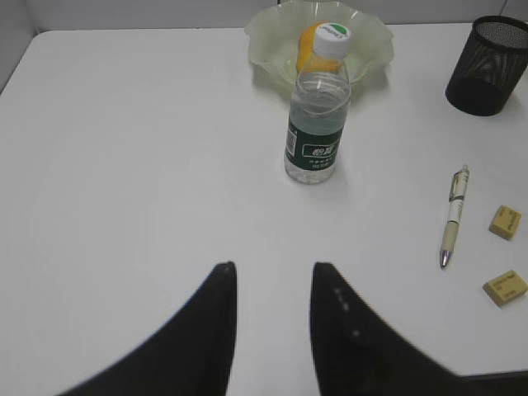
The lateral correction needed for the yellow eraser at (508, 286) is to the right.
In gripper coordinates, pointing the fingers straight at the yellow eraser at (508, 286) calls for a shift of 21.2 cm to the right and 14.0 cm down.
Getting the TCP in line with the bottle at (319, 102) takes 4.6 cm to the right and 1.1 cm up.
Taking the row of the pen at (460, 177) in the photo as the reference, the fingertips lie below it.
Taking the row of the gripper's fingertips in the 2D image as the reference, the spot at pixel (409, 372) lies below it.
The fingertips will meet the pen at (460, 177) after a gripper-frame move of 21.2 cm to the right, 8.1 cm down and 32.6 cm forward.
